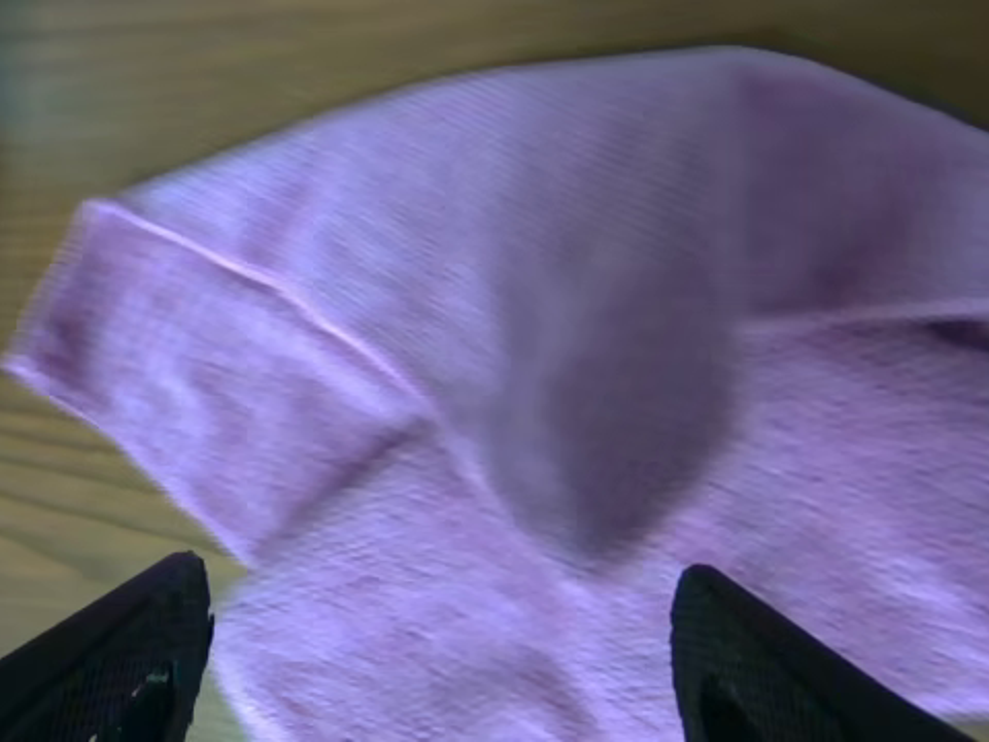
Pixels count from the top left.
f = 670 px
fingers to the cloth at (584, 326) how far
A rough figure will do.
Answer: roughly 11 cm
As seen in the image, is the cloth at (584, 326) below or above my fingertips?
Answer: above
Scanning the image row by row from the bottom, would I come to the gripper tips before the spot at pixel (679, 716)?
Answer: no
